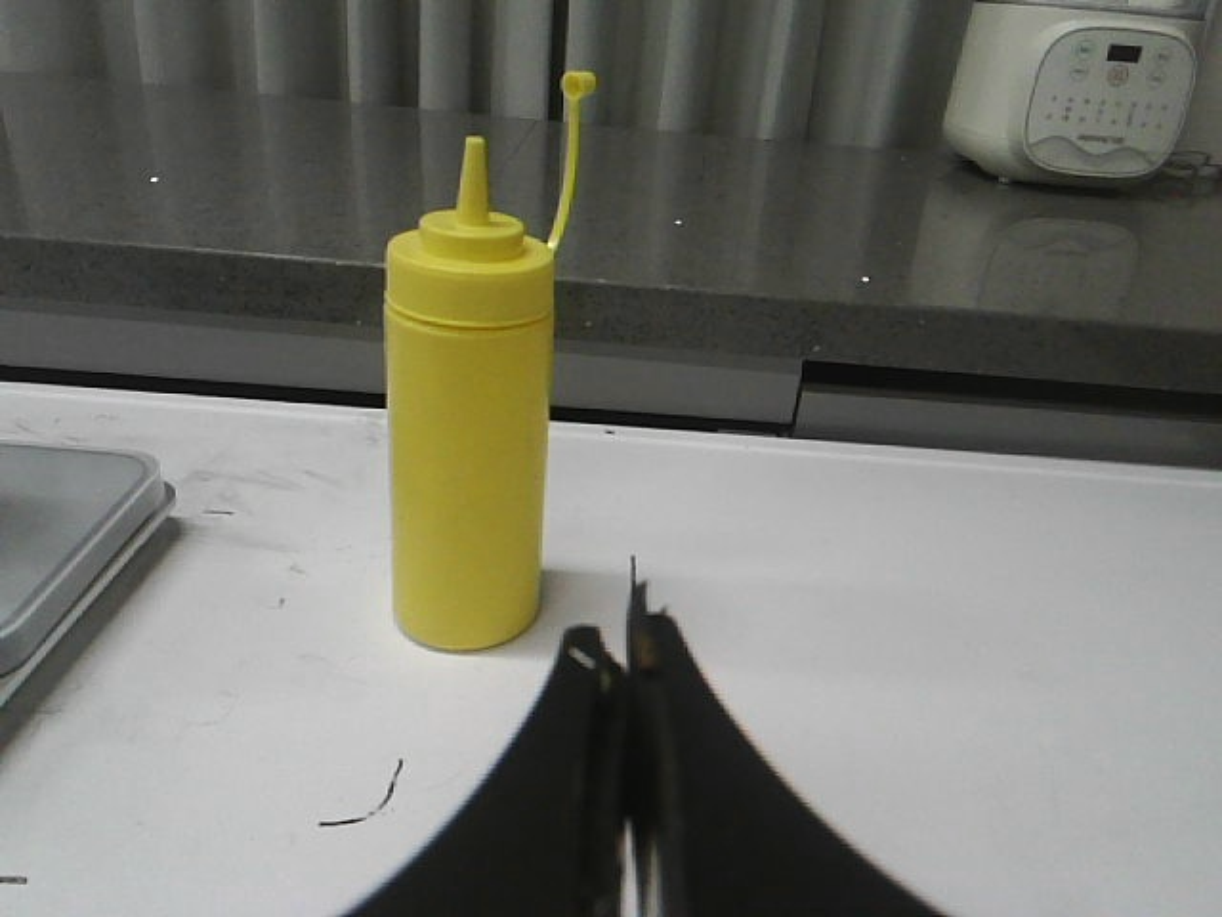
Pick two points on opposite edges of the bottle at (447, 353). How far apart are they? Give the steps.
True size ≈ 6.3 cm
Opposite edges: (384, 347), (553, 365)
Size in pixels = √((553 − 384)² + (365 − 347)²) = 170 px
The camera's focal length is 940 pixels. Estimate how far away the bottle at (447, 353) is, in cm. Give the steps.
Distance from the camera = focal length × true size / size in pixels = 940 × 6.3 / 170 = 34.8 cm
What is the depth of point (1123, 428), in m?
0.601
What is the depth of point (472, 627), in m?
0.387
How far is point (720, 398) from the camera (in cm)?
60.1
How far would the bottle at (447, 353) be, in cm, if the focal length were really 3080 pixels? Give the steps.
Distance from the camera = focal length × true size / size in pixels = 3080 × 6.3 / 170 = 114.1 cm
